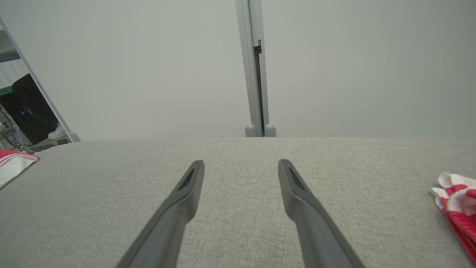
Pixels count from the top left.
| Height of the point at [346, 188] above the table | 0.0 inches |
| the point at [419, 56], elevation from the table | 3.0 inches |
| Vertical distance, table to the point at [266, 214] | 0.0 inches |
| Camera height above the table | 5.6 inches |
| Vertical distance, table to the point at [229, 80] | 2.2 inches |
